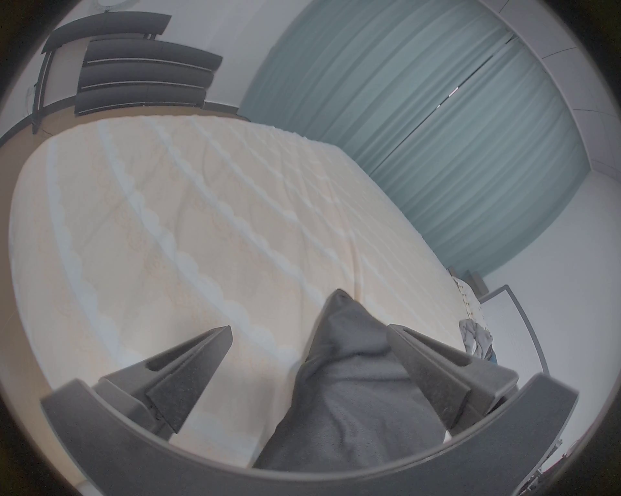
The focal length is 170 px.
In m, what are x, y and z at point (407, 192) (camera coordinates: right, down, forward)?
(0.863, -0.501, 1.322)

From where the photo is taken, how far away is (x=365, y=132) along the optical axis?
1.226 m

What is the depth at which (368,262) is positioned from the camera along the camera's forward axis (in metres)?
0.317

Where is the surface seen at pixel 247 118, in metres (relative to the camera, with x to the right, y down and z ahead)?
(-0.693, -1.450, 1.517)

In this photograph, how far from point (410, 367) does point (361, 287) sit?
0.607 ft

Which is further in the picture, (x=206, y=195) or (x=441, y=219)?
(x=441, y=219)

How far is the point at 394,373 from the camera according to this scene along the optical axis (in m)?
0.150

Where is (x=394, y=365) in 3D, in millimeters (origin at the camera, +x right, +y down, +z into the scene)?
(96, 134, 156)

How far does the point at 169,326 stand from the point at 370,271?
300 millimetres

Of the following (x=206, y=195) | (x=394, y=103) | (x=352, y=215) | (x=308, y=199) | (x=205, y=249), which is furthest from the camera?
(x=394, y=103)

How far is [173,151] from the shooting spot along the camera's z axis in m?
0.161

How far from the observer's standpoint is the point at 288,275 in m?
0.177

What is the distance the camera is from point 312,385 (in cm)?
10.7

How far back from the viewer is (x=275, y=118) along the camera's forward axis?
1423 millimetres

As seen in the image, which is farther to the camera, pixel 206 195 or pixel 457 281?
pixel 457 281

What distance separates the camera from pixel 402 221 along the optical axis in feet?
3.030

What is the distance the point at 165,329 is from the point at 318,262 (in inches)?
6.99

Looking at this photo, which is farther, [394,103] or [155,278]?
[394,103]

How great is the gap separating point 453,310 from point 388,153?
1.267 meters

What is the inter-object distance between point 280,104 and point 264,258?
187.5cm

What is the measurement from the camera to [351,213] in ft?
1.330

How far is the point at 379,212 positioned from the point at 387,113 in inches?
44.69

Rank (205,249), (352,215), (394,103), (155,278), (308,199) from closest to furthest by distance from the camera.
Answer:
1. (155,278)
2. (205,249)
3. (308,199)
4. (352,215)
5. (394,103)
